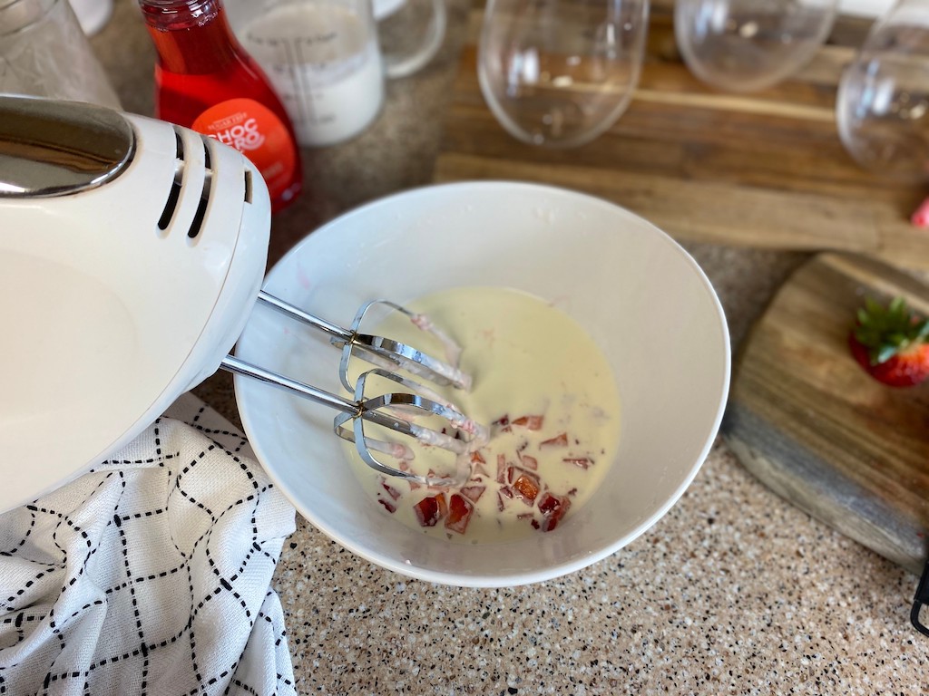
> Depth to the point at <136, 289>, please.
366 mm
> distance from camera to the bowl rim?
398 mm
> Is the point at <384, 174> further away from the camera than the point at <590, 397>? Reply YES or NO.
YES
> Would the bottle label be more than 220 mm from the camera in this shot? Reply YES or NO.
YES
